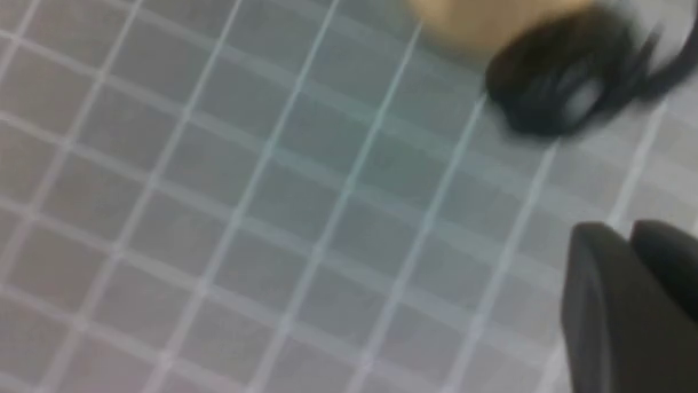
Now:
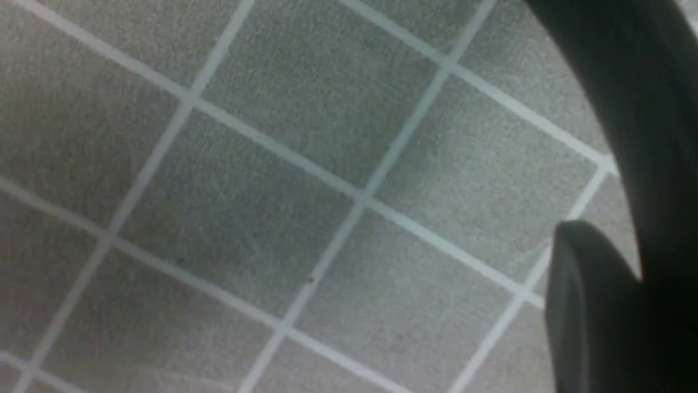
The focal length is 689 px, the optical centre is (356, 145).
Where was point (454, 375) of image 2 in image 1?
[213, 50]
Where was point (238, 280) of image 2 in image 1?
[98, 6]
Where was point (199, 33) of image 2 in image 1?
out of view
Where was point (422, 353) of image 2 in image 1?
[195, 39]
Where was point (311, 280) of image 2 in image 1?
[134, 5]
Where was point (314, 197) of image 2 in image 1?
out of view
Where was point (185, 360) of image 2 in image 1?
[74, 47]
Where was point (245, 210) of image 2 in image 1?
out of view
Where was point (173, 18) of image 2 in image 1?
out of view
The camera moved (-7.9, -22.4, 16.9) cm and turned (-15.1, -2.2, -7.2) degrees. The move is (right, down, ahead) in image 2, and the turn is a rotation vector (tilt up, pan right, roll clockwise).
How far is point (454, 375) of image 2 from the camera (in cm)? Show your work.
Same point in image 1: (213, 50)
Lens distortion: small
Without the rotation = (213, 50) rotated by (15.1, 2.2, 7.2) degrees = (256, -162)
Shift in y = -162 - 375 = -537 px
Pixels from centre = -162 - 145 = -307 px
Depth = (focal length * move down - pixels from centre * move ahead) / shift = (689 * (-22.4) - (-307) * 16.9) / (-537) = (-15433.6 - (-5188.3)) / (-537) = -10245.3 / (-537) = 19.1 cm
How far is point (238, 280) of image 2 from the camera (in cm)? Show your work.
Same point in image 1: (98, 6)
Lens distortion: small
Without the rotation = (98, 6) rotated by (15.1, 2.2, 7.2) degrees = (137, -229)
Shift in y = -229 - 280 = -509 px
Pixels from centre = -229 - 145 = -374 px
Depth = (focal length * move down - pixels from centre * move ahead) / shift = (689 * (-22.4) - (-374) * 16.9) / (-509) = (-15433.6 - (-6320.6)) / (-509) = -9113 / (-509) = 17.9 cm
